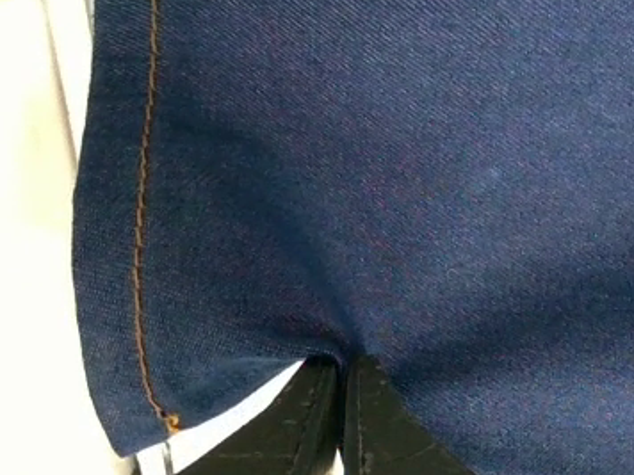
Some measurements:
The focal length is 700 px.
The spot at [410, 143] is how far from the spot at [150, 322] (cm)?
Close to 7.2cm.
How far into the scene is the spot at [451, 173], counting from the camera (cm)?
The depth is 15.6cm.
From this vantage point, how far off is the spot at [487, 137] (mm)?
153mm, roughly.
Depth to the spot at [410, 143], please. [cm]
15.6cm, roughly.
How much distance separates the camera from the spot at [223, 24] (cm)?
Roughly 15.6cm from the viewpoint.
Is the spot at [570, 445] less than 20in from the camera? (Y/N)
Y
